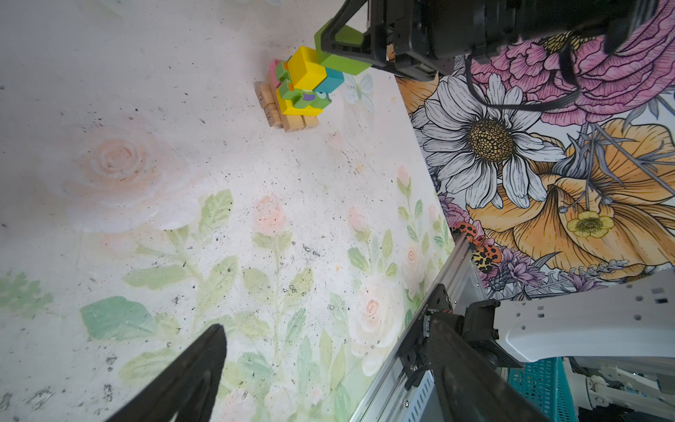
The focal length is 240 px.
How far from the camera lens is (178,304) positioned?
8.80 inches

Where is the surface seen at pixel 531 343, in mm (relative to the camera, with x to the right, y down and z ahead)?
(280, 182, 329)

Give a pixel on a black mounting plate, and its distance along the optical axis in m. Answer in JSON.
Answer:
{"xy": [424, 311], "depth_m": 0.469}

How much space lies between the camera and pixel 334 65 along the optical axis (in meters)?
0.264

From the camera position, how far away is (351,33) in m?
0.226

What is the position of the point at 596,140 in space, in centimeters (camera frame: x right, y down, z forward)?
(51.6, -11.3, 45.7)

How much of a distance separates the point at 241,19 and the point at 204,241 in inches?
11.23

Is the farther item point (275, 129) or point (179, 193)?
point (275, 129)

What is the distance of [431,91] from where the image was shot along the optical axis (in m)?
0.613

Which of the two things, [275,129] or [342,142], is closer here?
[275,129]

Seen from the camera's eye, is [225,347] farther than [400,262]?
No

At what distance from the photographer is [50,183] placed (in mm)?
186

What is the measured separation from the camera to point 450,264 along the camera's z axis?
23.08 inches

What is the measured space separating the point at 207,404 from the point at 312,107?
0.998 feet

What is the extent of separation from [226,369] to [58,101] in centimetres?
26.8

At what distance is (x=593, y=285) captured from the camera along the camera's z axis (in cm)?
53.5

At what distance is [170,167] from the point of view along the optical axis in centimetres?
24.0
